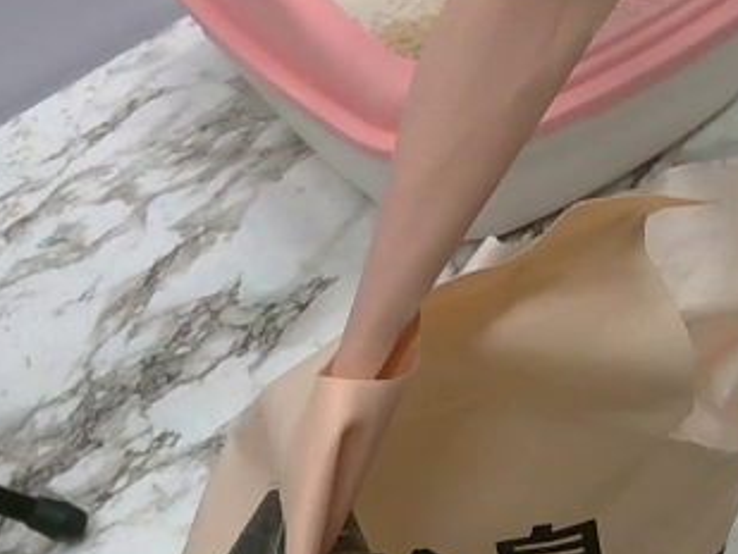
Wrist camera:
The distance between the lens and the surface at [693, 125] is 52.0 cm.
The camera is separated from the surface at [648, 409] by 15.6 cm.
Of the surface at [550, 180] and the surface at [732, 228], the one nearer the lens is the surface at [732, 228].
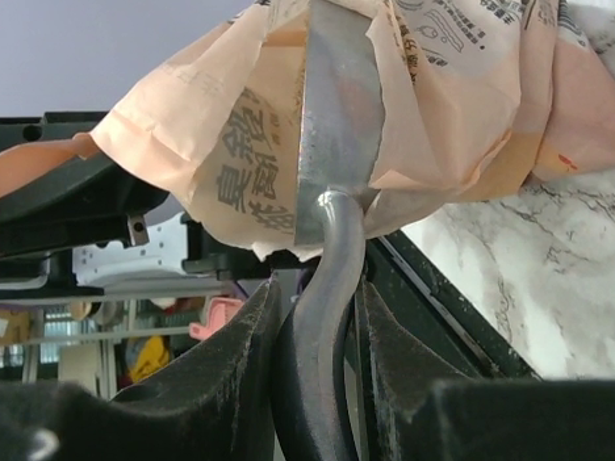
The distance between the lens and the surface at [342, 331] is 11.9 cm.
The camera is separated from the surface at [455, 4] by 21.3 cm.
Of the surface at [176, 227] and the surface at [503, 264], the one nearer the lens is the surface at [503, 264].
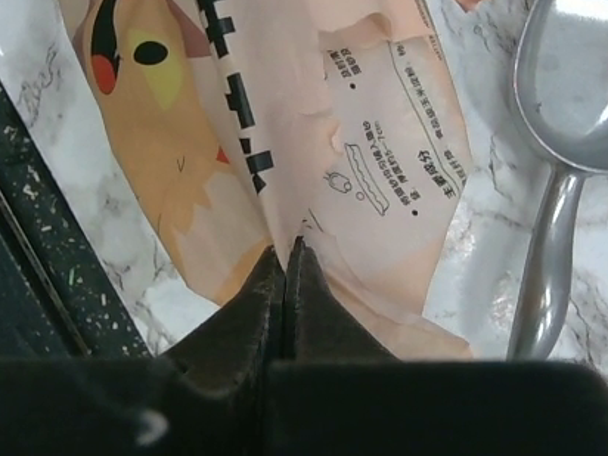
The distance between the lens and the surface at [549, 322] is 23.5 cm.
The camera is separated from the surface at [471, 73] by 26.9 cm.
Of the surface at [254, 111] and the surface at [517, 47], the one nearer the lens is the surface at [254, 111].
